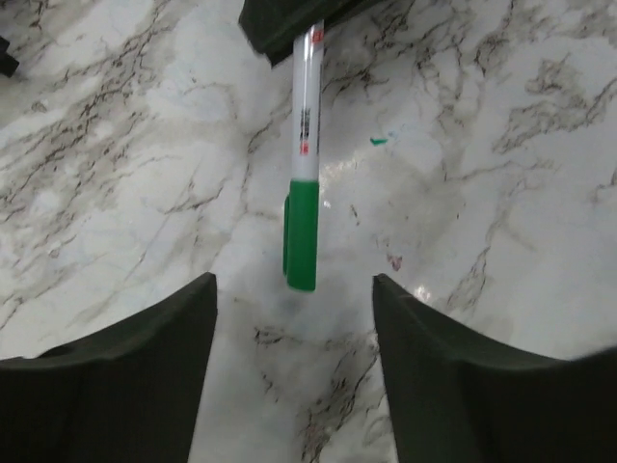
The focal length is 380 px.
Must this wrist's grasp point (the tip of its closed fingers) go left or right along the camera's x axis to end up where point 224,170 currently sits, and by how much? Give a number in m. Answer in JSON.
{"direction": "left", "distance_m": 0.035}

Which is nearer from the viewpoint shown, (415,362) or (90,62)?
(415,362)

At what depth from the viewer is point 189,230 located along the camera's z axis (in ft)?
0.57

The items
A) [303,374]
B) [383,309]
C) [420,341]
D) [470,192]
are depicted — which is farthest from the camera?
[470,192]

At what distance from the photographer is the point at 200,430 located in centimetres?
16.2

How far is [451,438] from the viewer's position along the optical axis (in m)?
0.07

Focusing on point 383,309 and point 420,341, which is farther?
point 383,309

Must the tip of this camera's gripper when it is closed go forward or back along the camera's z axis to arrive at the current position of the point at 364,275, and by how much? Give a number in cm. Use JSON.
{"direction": "forward", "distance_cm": 2.9}

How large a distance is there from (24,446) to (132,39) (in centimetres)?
18.9

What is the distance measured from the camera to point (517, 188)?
7.57 inches

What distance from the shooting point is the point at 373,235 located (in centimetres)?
18.1

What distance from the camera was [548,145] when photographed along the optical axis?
0.20 metres

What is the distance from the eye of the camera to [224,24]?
191 mm

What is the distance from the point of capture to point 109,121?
17.8cm

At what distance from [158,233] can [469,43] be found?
18.9 centimetres

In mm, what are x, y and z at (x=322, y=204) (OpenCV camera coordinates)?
(5, -15, 181)

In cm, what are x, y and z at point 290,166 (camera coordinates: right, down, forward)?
(-1.0, -3.4, 18.3)

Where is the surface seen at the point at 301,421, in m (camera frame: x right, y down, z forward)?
(-0.004, 0.082, 0.166)

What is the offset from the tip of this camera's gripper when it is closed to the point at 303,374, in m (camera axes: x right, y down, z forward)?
(0.003, 0.043, 0.020)

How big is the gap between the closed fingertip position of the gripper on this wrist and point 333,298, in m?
0.03

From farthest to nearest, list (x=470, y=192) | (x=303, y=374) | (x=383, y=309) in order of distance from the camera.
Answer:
1. (x=470, y=192)
2. (x=303, y=374)
3. (x=383, y=309)

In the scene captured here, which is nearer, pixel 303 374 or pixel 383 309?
pixel 383 309

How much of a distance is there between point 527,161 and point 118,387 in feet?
0.68

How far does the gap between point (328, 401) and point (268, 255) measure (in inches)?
2.80

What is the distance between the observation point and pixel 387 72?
195 millimetres

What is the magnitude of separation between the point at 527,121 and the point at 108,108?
21.3 cm

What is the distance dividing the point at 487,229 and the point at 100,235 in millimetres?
184
